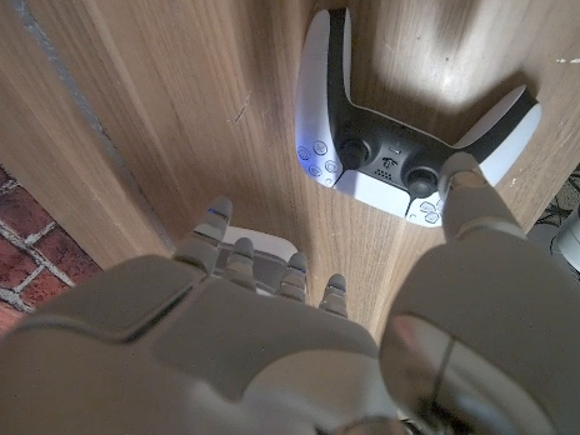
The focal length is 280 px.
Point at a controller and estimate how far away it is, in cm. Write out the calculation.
Pixel: (368, 155)
Edges: (298, 81), (505, 171)
Apparent span = √((505 − 298)² + (171 − 81)²) = 226 px
Physical span ≈ 14.8 cm
Depth = focal length × physical span ÷ apparent span = 280 × 14.8 ÷ 226 = 18.3 cm
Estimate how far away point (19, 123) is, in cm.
35.7
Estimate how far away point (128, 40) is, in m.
0.238
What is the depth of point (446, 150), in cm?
18.4
